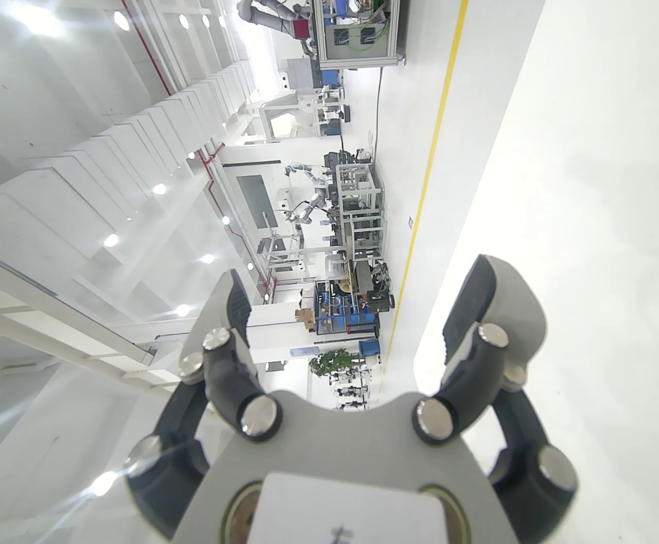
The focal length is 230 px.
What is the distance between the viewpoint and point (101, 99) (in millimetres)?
3072

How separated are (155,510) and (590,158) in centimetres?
32.6

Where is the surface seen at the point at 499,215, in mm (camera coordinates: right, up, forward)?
(208, 54, 317)

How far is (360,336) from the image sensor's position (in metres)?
5.778

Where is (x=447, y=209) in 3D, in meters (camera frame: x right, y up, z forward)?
(0.823, 0.376, 1.914)

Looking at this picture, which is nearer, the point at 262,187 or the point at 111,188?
the point at 111,188

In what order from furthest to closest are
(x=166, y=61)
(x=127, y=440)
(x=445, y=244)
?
(x=127, y=440), (x=166, y=61), (x=445, y=244)

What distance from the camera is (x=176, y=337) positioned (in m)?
5.365

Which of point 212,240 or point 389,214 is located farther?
point 212,240

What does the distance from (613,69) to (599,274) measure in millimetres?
164

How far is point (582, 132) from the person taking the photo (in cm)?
20.3

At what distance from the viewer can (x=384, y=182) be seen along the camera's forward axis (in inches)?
155.49

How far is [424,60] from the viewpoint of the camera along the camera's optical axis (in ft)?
6.742

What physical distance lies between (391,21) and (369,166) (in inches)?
82.29

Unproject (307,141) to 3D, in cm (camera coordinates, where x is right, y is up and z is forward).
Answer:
(-101.0, 269.5, 545.3)

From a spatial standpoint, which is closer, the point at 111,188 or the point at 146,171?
the point at 111,188

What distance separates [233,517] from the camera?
0.153 feet

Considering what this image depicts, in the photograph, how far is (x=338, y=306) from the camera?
5315 mm

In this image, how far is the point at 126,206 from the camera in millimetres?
2932

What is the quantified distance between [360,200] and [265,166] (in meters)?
3.026

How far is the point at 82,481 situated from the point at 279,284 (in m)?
4.733

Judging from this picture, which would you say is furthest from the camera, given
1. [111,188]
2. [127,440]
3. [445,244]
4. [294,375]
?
[294,375]

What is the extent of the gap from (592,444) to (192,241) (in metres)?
6.263
